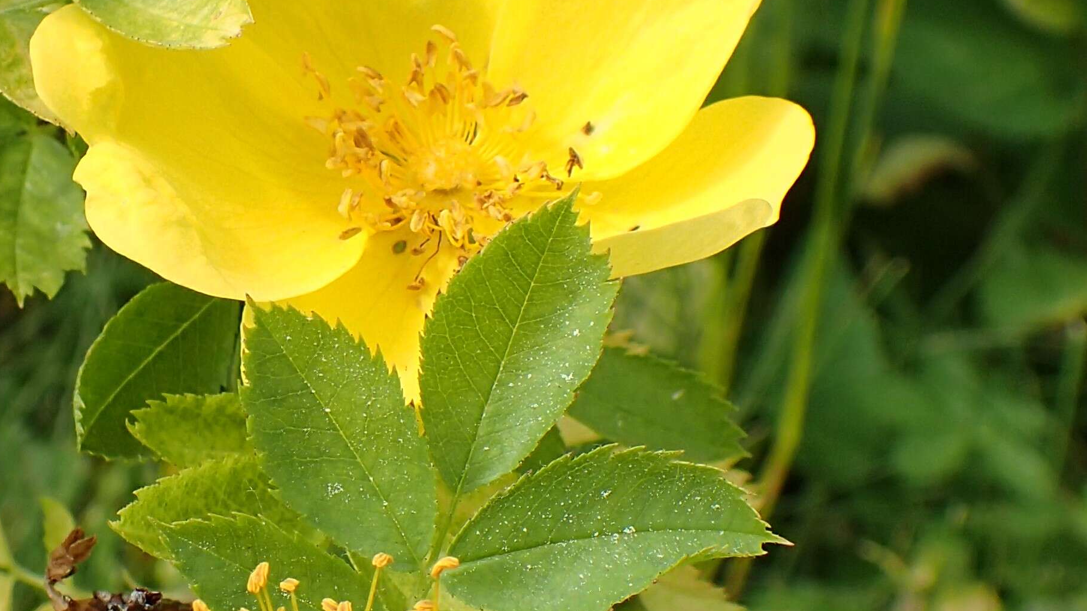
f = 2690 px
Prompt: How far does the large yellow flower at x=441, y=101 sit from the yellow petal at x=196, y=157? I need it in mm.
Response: About 23 mm

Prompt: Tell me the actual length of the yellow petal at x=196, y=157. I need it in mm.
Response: About 27 mm

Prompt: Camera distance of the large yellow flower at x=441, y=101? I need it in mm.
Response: About 203 mm

